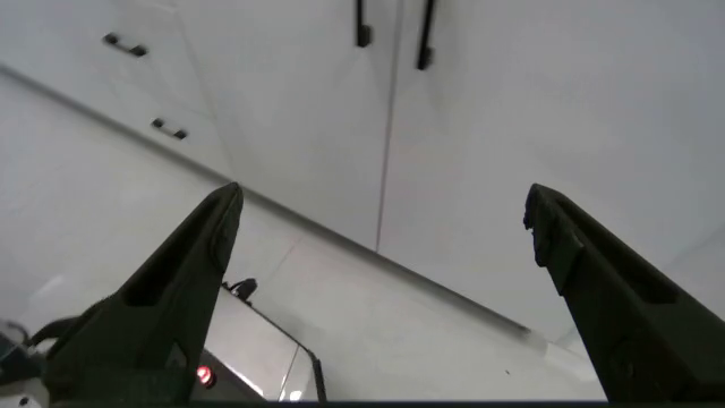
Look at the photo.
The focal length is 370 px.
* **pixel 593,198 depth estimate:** 41.4 centimetres
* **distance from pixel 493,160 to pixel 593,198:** 11.8 centimetres
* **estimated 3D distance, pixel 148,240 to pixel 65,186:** 35.3 centimetres
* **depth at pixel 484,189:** 49.9 centimetres
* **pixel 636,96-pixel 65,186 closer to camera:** pixel 636,96
